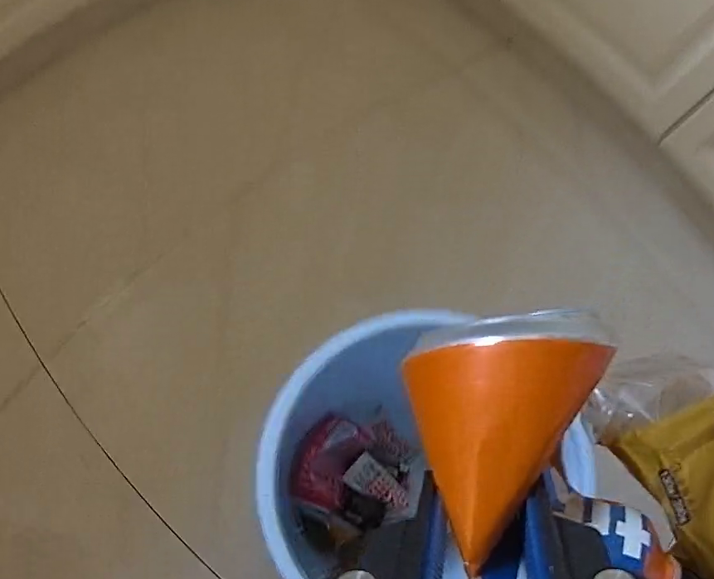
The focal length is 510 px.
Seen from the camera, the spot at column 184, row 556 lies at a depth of 49.0 centimetres.
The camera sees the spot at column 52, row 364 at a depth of 54.7 centimetres.
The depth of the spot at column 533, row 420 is 9.1 centimetres.
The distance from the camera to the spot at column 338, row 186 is 70.2 centimetres.
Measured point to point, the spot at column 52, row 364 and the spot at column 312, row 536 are 37.5 centimetres apart.
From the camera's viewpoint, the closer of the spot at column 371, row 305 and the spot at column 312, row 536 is the spot at column 312, row 536.
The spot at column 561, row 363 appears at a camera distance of 9.3 centimetres.
